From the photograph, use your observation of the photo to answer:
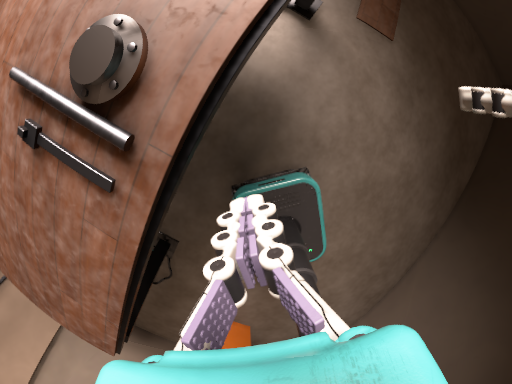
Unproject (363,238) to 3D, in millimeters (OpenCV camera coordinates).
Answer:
(833, 360, 1479)

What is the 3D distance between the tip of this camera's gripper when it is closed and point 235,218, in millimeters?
20

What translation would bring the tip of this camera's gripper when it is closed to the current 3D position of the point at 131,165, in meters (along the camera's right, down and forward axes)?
(-0.215, -0.066, 0.181)

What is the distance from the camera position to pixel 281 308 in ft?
5.592

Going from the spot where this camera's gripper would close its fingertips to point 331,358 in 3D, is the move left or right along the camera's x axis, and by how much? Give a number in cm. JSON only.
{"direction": "right", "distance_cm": 1.9}

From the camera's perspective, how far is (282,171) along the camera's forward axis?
121.7cm

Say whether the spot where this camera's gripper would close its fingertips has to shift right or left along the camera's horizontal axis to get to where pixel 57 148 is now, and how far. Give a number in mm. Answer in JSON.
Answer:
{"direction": "left", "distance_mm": 396}

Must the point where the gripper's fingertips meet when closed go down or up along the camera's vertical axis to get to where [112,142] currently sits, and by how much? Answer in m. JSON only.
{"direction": "up", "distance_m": 0.100}

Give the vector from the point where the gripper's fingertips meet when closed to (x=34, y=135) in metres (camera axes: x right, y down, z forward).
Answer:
(-0.468, -0.140, 0.115)

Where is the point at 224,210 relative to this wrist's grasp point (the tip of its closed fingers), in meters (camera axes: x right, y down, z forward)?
(-0.195, 0.097, 1.185)

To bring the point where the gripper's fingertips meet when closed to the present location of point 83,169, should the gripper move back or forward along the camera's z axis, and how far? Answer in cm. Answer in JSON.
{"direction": "forward", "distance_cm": 16.2}

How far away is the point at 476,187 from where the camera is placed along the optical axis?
1.256m

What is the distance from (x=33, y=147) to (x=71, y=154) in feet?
0.420

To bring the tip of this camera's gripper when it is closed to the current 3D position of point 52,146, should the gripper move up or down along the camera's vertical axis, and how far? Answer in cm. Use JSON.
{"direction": "up", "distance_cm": 11.3}

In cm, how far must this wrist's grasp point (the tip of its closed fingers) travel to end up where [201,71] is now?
25.9

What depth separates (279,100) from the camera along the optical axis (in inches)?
43.84

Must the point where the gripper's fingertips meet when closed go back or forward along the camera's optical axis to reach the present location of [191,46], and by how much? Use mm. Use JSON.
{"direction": "forward", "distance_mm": 119}

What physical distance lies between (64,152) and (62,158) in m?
0.015

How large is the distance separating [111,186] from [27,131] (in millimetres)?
275

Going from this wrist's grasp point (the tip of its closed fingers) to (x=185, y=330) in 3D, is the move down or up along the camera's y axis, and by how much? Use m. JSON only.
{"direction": "down", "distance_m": 0.028}
